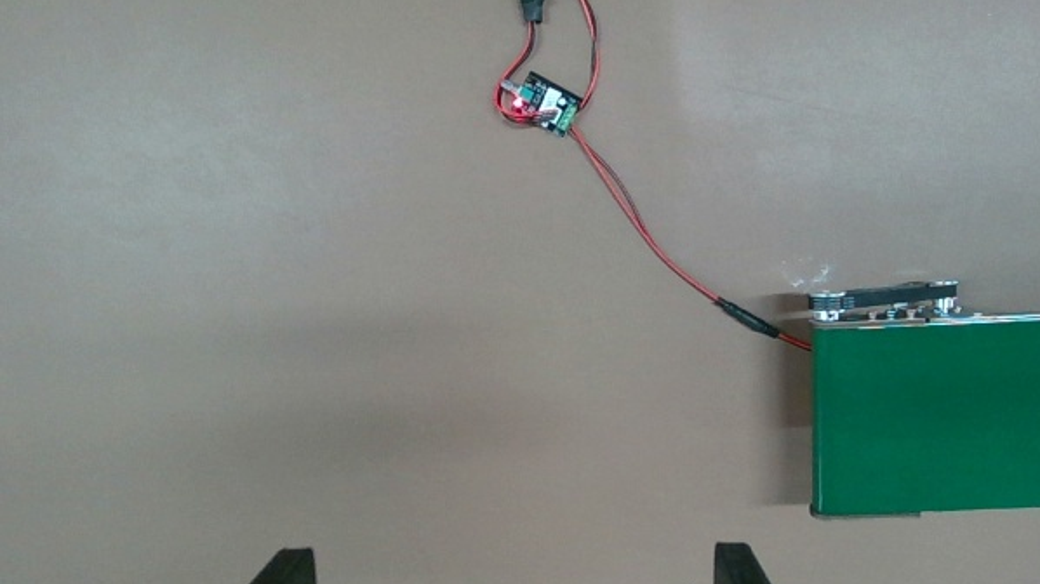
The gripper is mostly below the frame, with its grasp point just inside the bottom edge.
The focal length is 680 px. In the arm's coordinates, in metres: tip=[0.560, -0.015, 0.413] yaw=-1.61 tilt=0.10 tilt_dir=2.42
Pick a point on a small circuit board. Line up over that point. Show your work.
Small circuit board: pixel (552, 101)
Going straight down, the gripper lands at: (580, 298)
Gap right in the picture ≈ -0.020 m
Gap up in the picture ≈ 0.163 m
Picture right, in the arm's axes = (cos(yaw), sin(yaw)) = (cos(-1.61), sin(-1.61)) = (-0.039, -0.999)
Picture up, in the arm's axes = (-sin(yaw), cos(yaw)) = (0.999, -0.039)
Move = gap right * picture right + gap up * picture up = -0.020 * (-0.039, -0.999) + 0.163 * (0.999, -0.039) = (0.164, 0.014) m
Target = tip + move = (0.560, -0.015) + (0.164, 0.014) = (0.724, -0.001) m
Distance to move = sqrt(0.164^2 + 0.014^2) = 0.165 m
Lined up to begin with (within 0.02 m)? 0.165 >= 0.02, so no
